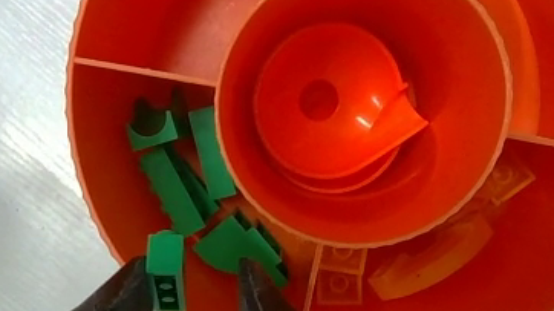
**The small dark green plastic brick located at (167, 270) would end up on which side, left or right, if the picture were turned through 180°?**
right

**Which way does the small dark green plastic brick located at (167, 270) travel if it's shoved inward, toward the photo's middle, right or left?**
right

